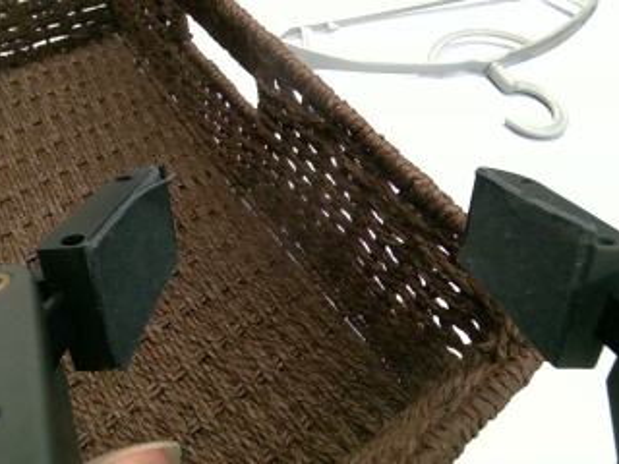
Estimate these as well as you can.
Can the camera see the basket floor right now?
yes
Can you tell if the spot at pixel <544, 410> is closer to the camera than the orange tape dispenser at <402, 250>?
I don't see an orange tape dispenser.
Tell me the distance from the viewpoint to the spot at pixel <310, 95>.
Somewhere near 164 mm.
